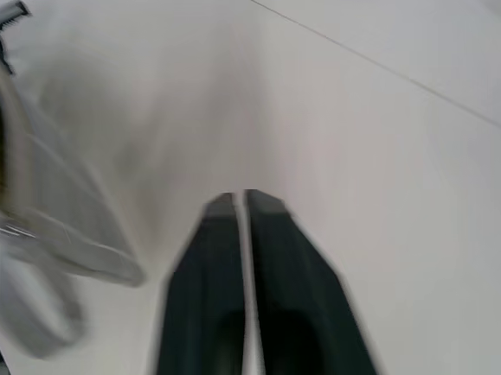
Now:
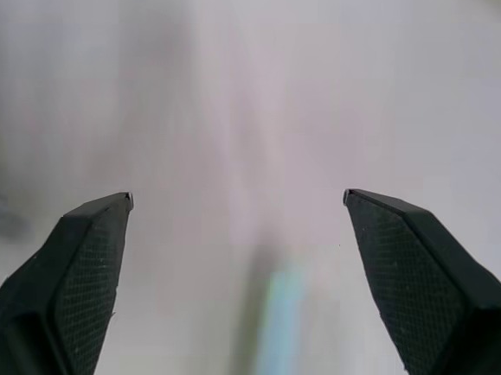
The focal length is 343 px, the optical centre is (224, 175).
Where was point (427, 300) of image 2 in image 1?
on the gripper
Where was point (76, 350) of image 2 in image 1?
on the gripper
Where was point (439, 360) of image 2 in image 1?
on the gripper
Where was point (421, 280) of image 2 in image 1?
on the gripper
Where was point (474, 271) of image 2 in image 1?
on the gripper
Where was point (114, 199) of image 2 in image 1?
on the gripper
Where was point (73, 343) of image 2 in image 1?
on the gripper
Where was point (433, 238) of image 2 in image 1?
on the gripper
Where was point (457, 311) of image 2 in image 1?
on the gripper
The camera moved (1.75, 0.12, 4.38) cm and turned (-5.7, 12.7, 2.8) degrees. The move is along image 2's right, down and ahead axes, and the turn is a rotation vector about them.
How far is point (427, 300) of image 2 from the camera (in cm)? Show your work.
Same point in image 1: it moves with the camera, so can't triangulate
Estimated depth ≈ 6.4 cm
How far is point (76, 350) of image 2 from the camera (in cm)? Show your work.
Same point in image 1: it moves with the camera, so can't triangulate
Estimated depth ≈ 6.4 cm
